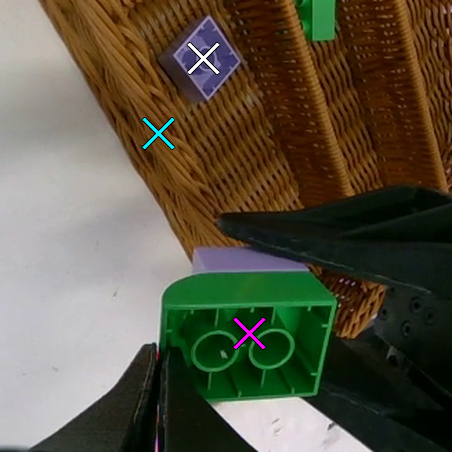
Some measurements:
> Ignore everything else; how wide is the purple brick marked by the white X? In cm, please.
3.7 cm
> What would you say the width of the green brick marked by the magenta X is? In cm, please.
4.6 cm
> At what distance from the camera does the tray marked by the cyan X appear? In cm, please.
25.7 cm
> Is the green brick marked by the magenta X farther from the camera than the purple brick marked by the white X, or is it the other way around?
the purple brick
